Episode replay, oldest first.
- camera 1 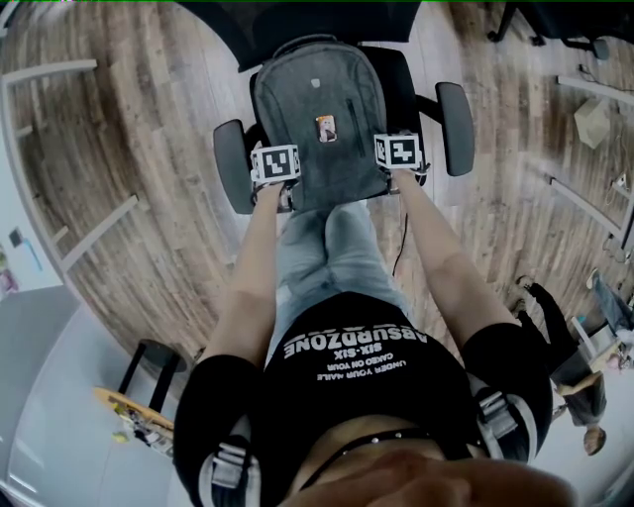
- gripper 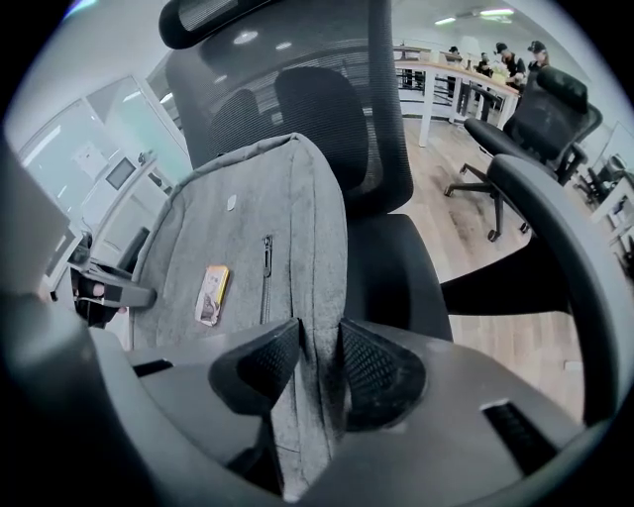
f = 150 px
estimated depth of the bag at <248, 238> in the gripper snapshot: 15.4 cm
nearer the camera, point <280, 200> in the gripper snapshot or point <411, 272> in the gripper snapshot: point <280, 200> in the gripper snapshot
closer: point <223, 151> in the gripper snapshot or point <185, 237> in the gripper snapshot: point <185, 237> in the gripper snapshot
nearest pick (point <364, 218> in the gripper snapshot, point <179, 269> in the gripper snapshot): point <179, 269> in the gripper snapshot
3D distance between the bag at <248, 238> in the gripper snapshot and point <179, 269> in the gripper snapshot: 12.4 cm
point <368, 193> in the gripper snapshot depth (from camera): 30.2 cm
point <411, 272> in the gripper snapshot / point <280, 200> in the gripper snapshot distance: 24.5 cm
